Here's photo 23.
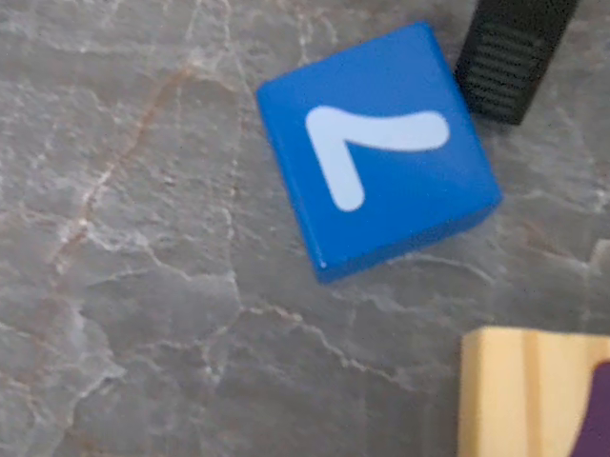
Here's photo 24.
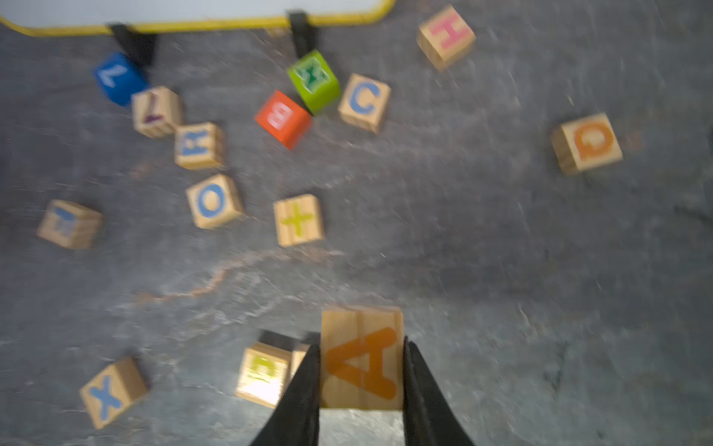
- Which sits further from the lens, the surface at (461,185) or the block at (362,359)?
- The surface at (461,185).
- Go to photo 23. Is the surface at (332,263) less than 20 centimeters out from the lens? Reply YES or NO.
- YES.
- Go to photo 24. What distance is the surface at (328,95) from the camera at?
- Roughly 19.6 centimeters.
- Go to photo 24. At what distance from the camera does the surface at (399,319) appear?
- Roughly 8.6 centimeters.
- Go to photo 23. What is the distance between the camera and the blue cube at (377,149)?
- Roughly 9.8 centimeters.
